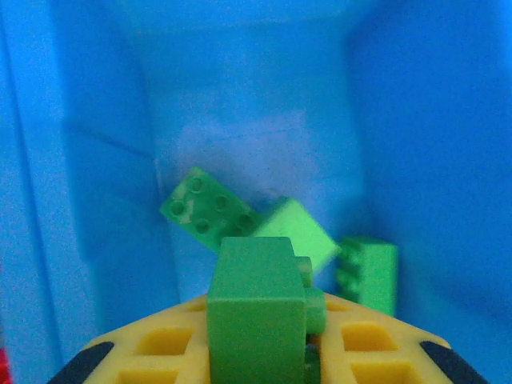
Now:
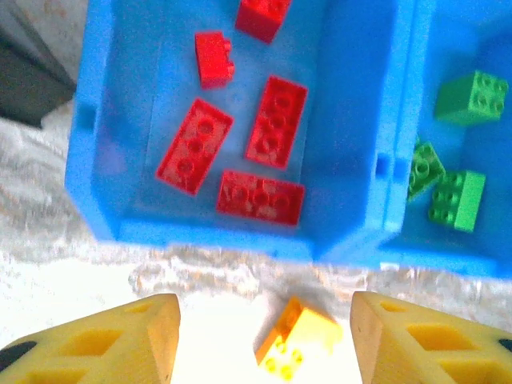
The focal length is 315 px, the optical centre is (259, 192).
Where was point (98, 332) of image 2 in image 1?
on the gripper
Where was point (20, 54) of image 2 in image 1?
out of view
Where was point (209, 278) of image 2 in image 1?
out of view
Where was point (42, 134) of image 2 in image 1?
out of view
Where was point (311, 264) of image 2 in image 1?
out of view
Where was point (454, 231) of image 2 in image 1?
hidden
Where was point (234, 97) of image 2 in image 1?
out of view
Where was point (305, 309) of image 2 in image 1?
out of view
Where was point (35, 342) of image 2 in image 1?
on the gripper
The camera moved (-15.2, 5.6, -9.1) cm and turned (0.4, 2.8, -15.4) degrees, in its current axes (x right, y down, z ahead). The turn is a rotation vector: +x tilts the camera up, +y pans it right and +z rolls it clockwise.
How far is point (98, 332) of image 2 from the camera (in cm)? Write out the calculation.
Match in image 1: it moves with the camera, so can't triangulate
Estimated depth ≈ 7.1 cm
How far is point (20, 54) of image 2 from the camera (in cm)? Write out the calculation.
Match in image 1: out of view, so can't triangulate
Estimated depth ≈ 15.1 cm
